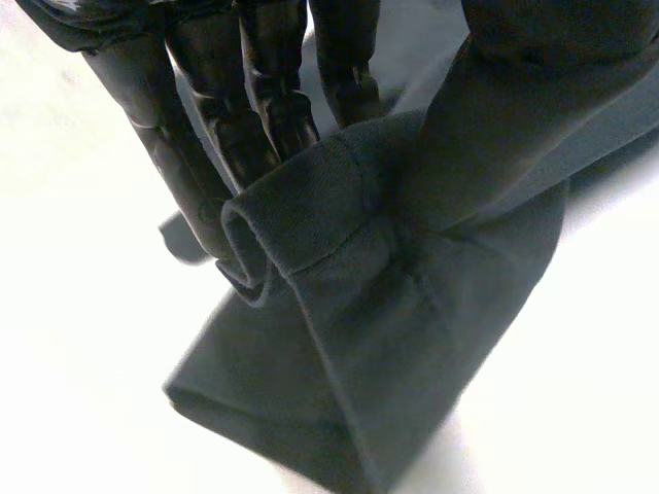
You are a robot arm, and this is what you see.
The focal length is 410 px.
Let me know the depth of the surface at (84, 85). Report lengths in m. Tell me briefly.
Maybe 0.563 m.

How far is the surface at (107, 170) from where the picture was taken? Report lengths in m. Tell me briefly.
0.498 m or so.

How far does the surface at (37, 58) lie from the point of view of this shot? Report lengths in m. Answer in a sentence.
It's roughly 0.524 m from the lens.

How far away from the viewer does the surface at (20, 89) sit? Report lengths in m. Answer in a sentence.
I'd say 0.526 m.

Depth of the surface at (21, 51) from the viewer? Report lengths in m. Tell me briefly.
0.513 m, roughly.

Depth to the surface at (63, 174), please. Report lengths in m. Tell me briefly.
Maybe 0.568 m.

